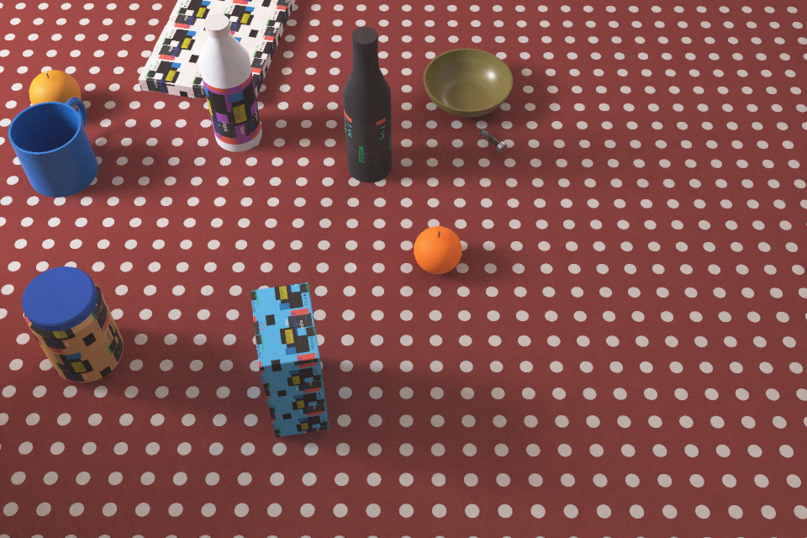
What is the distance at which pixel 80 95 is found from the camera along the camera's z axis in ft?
4.427

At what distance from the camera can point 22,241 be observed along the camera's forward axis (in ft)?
4.058

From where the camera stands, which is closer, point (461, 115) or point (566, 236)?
point (566, 236)

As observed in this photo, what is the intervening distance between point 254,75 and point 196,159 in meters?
0.158

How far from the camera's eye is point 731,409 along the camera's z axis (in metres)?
1.104

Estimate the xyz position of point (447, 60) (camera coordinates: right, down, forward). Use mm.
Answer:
(64, -302, 1393)

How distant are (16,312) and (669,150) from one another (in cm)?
88.2

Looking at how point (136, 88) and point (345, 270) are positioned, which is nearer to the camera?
point (345, 270)

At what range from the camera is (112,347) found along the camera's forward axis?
1.102 meters

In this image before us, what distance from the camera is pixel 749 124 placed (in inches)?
53.54

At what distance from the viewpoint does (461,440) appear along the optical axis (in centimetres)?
108.0

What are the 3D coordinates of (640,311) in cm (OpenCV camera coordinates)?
(29.0, 5.2, 118.0)

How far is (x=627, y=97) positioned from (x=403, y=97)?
32.3 centimetres

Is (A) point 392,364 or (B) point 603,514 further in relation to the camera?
(A) point 392,364

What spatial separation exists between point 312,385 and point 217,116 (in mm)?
453

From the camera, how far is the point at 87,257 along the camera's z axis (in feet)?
4.012

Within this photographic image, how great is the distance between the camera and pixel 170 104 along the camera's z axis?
1.378m

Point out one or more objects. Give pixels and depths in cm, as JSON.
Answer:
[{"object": "box", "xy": [289, 359], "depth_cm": 95.4}, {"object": "mug", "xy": [50, 134], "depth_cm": 130.3}]
